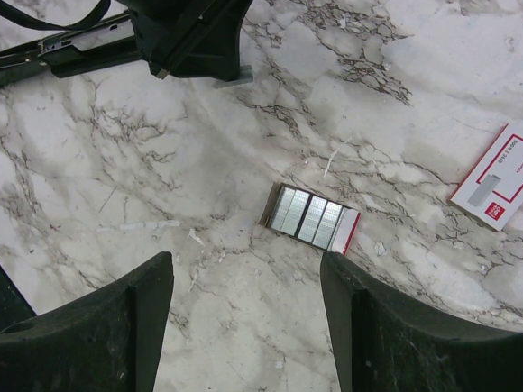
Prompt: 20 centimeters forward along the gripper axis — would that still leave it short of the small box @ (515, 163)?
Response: no

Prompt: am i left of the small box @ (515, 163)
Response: yes

